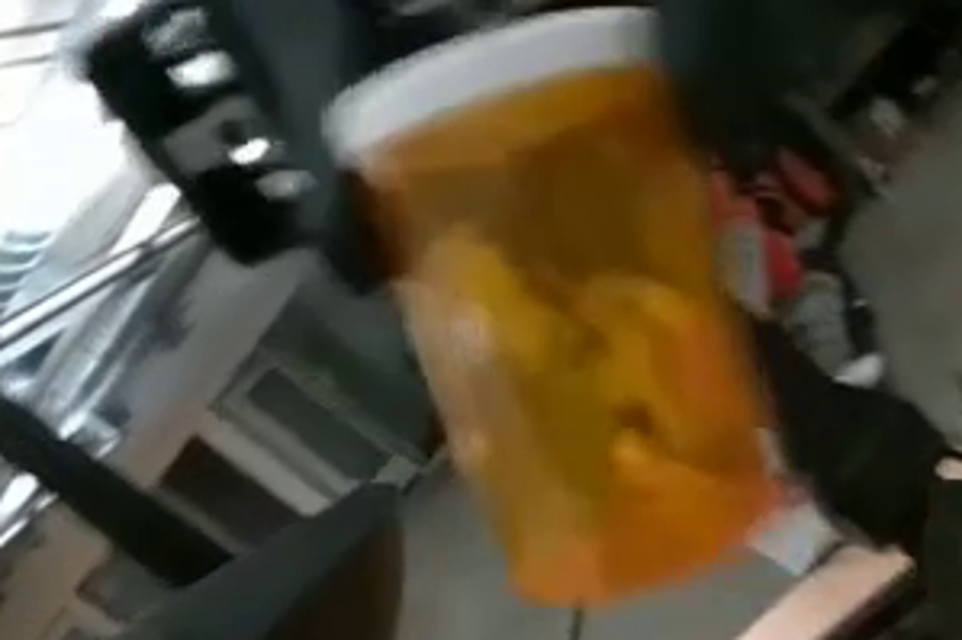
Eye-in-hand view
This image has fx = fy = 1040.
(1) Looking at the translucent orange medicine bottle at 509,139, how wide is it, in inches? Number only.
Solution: 1.5
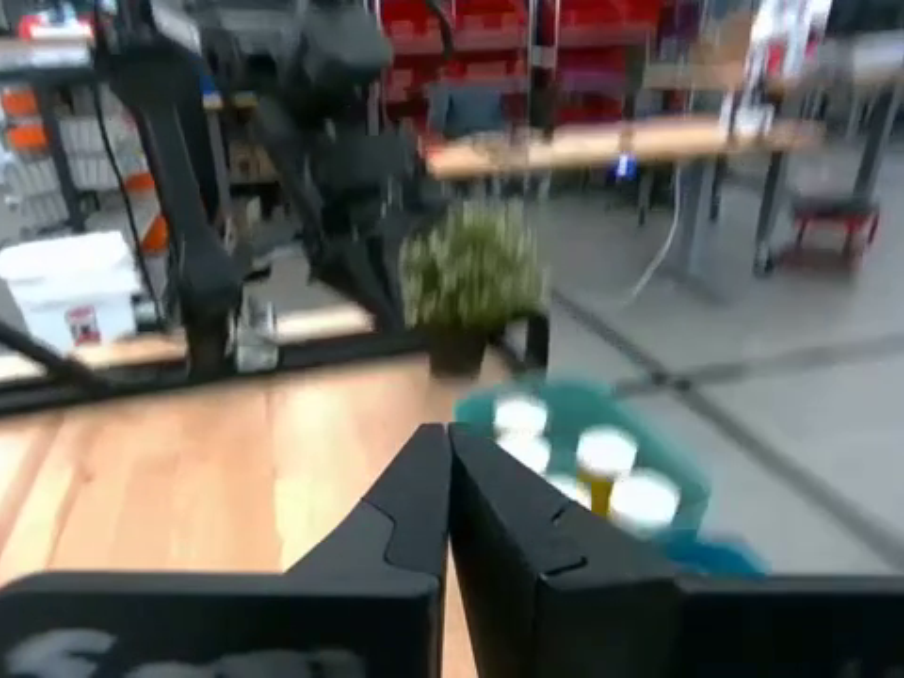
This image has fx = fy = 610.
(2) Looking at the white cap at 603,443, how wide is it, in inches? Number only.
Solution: 1.8
